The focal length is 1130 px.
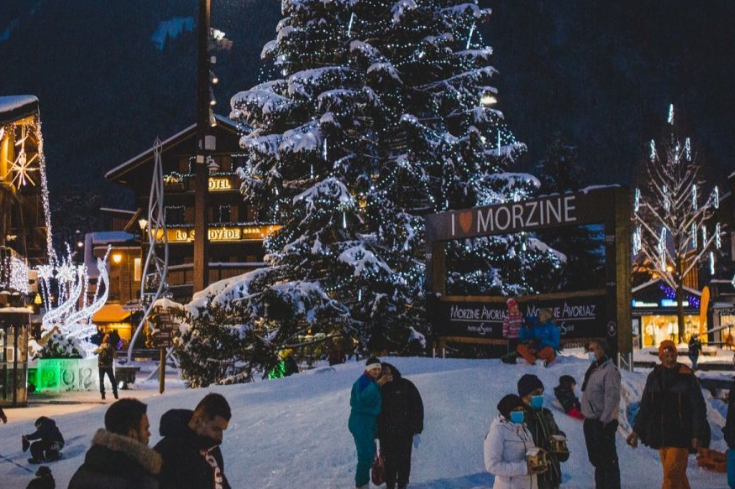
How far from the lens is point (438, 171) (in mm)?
26958

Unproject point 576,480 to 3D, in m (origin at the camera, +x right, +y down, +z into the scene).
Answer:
(2.75, 3.10, 15.03)

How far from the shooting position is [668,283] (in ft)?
176

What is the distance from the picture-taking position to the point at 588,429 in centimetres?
1327

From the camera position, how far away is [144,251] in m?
62.4

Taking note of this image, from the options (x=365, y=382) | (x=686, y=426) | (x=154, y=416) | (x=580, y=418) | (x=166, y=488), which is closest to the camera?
(x=166, y=488)

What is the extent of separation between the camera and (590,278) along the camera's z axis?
134ft

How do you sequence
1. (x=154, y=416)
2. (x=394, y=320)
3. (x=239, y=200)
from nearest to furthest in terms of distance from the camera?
(x=154, y=416) → (x=394, y=320) → (x=239, y=200)

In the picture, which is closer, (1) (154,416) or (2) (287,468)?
(2) (287,468)

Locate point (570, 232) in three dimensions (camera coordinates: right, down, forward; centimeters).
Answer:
(730, -42, 4058)

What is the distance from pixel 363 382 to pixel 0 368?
17863 mm

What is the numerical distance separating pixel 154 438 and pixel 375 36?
39.7 feet

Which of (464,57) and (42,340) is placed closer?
(464,57)

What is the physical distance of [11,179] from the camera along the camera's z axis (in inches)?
1351

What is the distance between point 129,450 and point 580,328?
574 inches

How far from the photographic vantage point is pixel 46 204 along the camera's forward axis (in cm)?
3871

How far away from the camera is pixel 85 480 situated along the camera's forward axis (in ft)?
16.9

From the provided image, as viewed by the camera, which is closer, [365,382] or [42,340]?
[365,382]

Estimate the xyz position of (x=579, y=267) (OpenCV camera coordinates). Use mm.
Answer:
(7533, 833, 40260)

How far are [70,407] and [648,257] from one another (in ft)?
130

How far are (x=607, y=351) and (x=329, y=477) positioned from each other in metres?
4.19

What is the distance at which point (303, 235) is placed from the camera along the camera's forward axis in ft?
84.8

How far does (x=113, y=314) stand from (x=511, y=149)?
46.7m
